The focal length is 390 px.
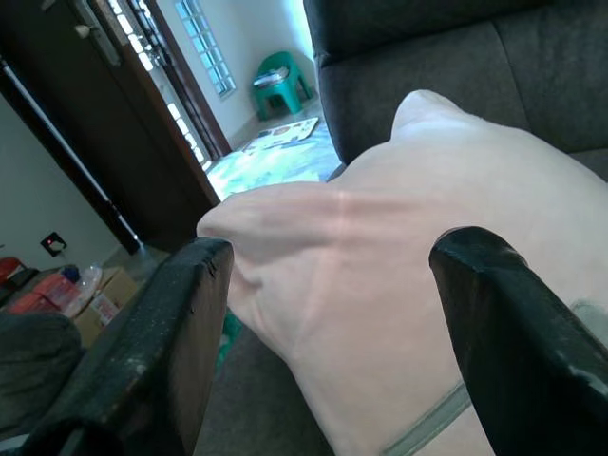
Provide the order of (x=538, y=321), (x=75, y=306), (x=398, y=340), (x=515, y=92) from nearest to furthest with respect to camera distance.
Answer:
(x=538, y=321)
(x=398, y=340)
(x=515, y=92)
(x=75, y=306)

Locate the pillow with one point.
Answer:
(399,237)

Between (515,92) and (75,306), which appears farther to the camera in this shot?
(75,306)

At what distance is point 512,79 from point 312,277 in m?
0.43

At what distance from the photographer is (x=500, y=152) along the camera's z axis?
0.31m

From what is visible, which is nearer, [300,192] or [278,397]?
[300,192]

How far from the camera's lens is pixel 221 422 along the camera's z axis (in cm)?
34.0

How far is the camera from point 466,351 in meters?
0.09

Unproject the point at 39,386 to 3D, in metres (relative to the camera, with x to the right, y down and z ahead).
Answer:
(-0.404, 0.250, 0.580)

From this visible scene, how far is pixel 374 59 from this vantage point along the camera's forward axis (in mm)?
571

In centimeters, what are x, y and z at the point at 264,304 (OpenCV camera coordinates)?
(-2.9, 5.7, 26.5)

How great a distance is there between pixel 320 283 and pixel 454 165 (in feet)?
0.45

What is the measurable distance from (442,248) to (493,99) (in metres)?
0.50

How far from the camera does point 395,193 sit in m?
0.26

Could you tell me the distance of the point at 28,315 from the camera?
0.67 metres

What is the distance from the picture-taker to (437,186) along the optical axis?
266 millimetres

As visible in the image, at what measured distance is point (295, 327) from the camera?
24.8cm
